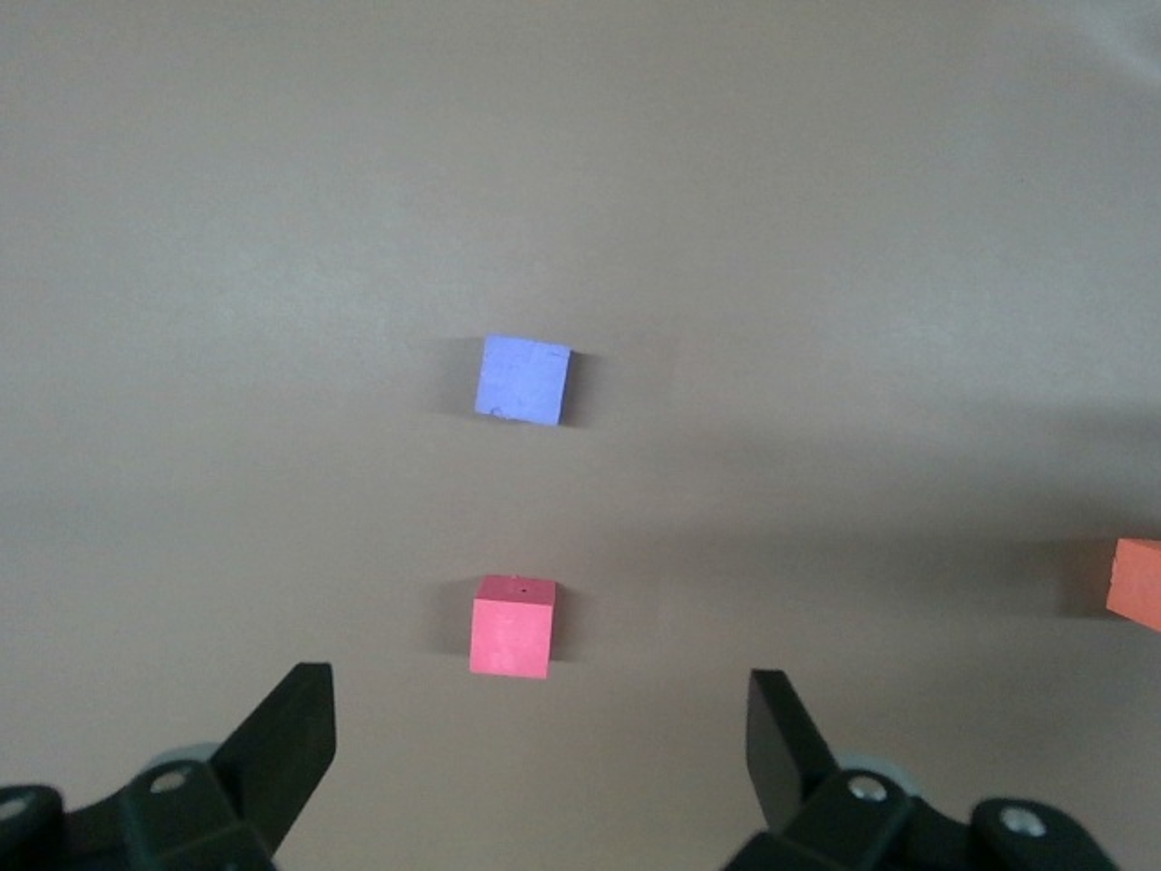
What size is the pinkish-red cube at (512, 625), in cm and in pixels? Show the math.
Physical size: about 7.4 cm
Edge pixels: (508, 674), (516, 578)
Size in pixels = sqrt((516 - 508)^2 + (674 - 578)^2) = 96 px
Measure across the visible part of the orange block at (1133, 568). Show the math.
Physical size: about 6.5 cm
Edge pixels: (1133, 539), (1133, 619)
Size in pixels = 619 - 539 = 80 px
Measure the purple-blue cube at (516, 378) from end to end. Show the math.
Physical size: about 6.0 cm
Edge pixels: (482, 373), (564, 386)
Size in pixels = sqrt((564 - 482)^2 + (386 - 373)^2) = 83 px
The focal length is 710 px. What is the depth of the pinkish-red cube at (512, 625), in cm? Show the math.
Depth = focal length * physical size / size in pixels = 710 * 7.4 / 96 = 54.7 cm
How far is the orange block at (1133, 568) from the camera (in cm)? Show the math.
Depth = focal length * physical size / size in pixels = 710 * 6.5 / 80 = 57.7 cm
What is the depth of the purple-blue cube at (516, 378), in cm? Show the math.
Depth = focal length * physical size / size in pixels = 710 * 6.0 / 83 = 51.3 cm
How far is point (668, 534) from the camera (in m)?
0.586
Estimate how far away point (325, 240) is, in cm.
55.4
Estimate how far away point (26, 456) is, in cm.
57.0
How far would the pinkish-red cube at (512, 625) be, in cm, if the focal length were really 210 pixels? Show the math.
Depth = focal length * physical size / size in pixels = 210 * 7.4 / 96 = 16.2 cm
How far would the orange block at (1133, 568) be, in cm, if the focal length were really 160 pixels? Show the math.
Depth = focal length * physical size / size in pixels = 160 * 6.5 / 80 = 13.0 cm
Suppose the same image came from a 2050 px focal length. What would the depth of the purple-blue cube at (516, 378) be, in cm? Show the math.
Depth = focal length * physical size / size in pixels = 2050 * 6.0 / 83 = 148.2 cm
